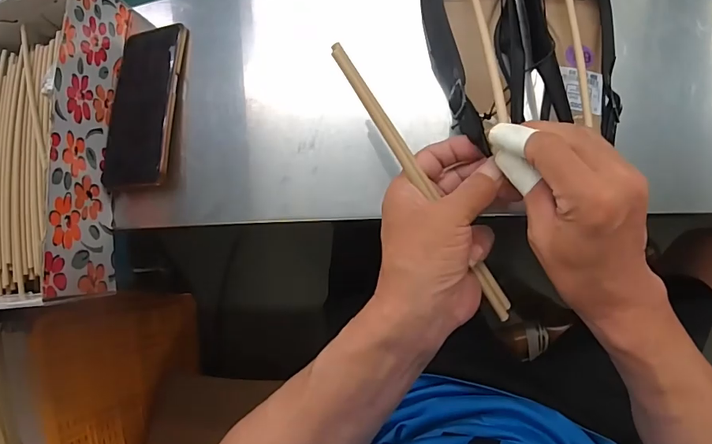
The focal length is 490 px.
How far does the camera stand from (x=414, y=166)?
33.6cm

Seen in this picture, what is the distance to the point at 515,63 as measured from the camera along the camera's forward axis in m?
0.359

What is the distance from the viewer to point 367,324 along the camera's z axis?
310mm

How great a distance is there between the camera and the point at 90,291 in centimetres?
40.3

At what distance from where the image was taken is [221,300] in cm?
126.6

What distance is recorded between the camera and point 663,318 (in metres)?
0.271

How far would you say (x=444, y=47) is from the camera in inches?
14.49

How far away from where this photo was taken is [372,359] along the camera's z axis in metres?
0.306

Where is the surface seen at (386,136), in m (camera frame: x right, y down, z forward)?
(0.020, -0.059, 0.330)

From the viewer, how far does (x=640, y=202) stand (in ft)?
0.808
